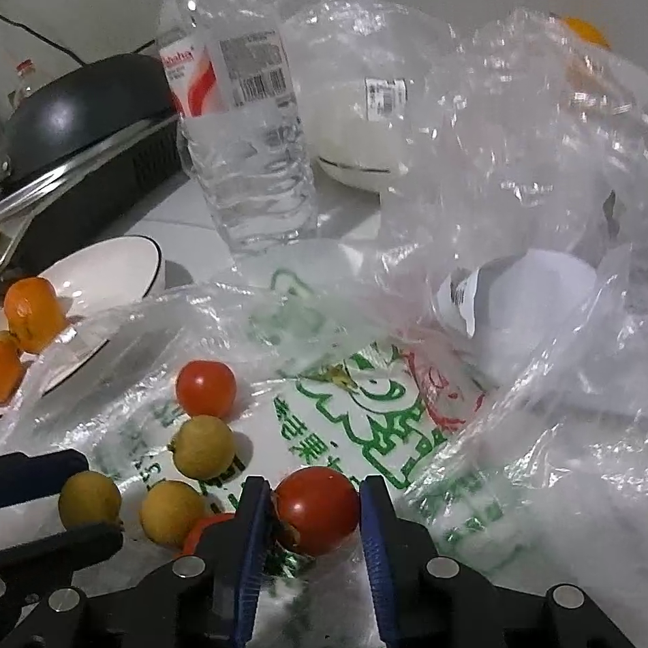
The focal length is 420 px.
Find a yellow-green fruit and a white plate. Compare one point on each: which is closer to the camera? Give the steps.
Yellow-green fruit: at (203, 447), depth ≈ 15.5 cm
White plate: at (108, 274), depth ≈ 28.7 cm
Compare the depths: 15.5 < 28.7
Closer: yellow-green fruit
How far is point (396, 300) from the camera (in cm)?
14.4
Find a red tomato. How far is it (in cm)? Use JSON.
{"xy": [317, 505], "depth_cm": 10.8}
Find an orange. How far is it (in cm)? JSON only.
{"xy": [33, 311], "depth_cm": 22.2}
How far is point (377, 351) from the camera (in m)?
0.19
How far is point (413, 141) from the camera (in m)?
0.15
